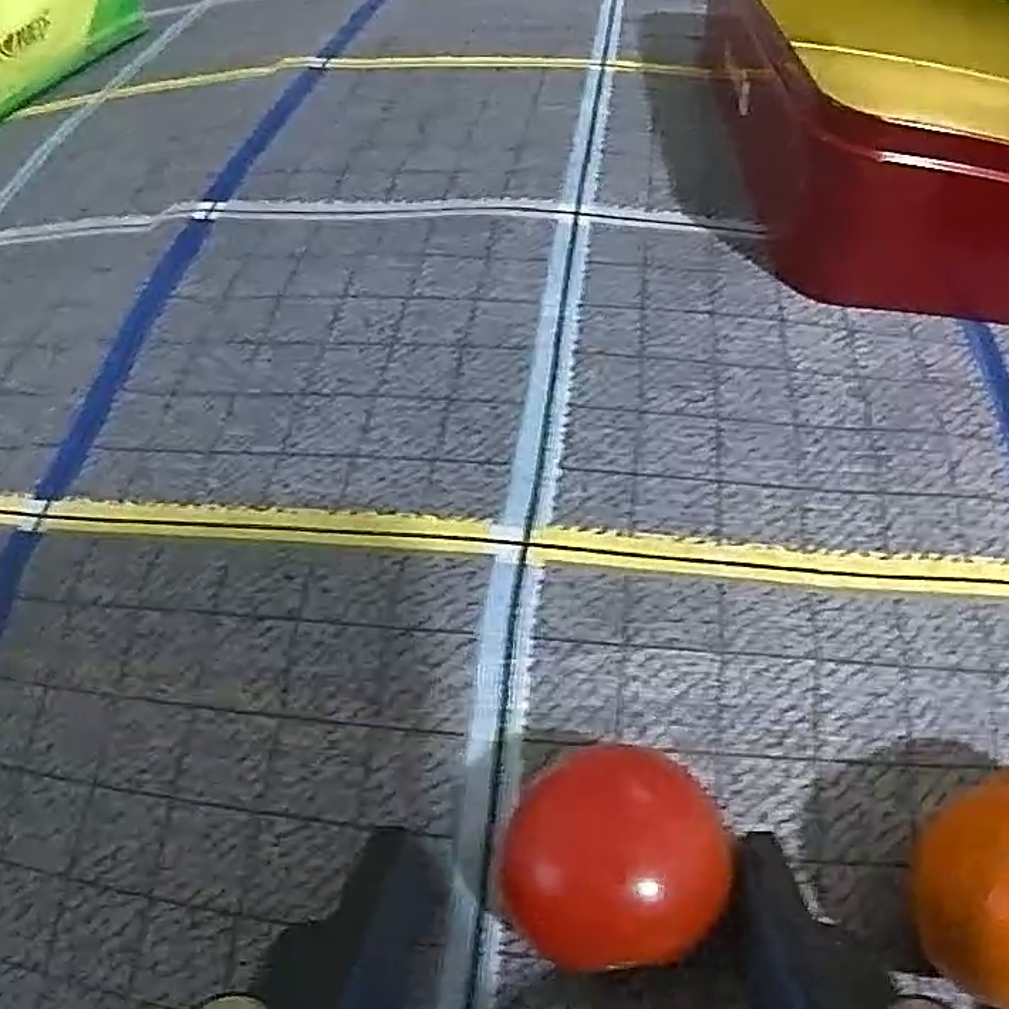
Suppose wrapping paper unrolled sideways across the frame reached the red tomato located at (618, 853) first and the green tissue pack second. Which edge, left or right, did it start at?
right
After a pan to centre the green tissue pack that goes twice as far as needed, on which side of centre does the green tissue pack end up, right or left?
right
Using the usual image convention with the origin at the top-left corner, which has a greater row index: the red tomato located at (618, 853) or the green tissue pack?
the red tomato
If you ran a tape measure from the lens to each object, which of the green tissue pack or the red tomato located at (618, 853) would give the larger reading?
the green tissue pack
